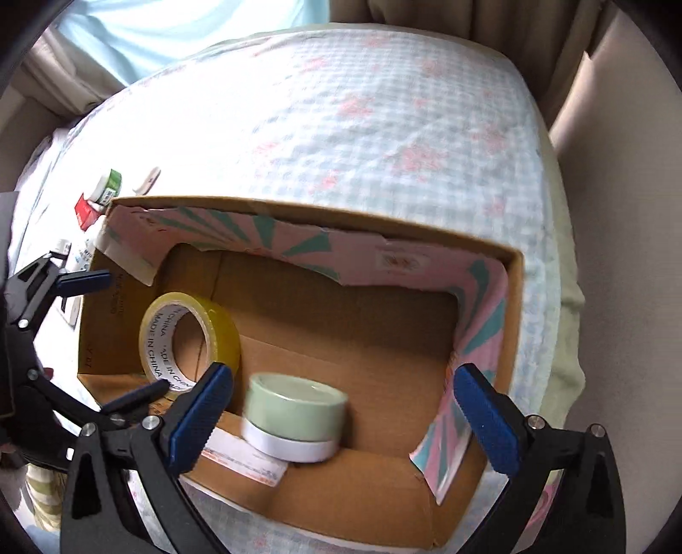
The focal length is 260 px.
Which is at a greater distance from the camera, the spot at (301, 395) or the spot at (317, 271)? Answer: The more distant is the spot at (317, 271).
From where the camera stands, is the spot at (364, 177) or the spot at (195, 480) closer? Answer: I'd say the spot at (195, 480).
Checking: how far is the spot at (353, 494) from the spot at (374, 160), in centimeters? Answer: roughly 28.3 centimetres
Can you measure the spot at (317, 271) to the spot at (301, 395), in centimeters? Answer: Somewhere around 9.7 centimetres.
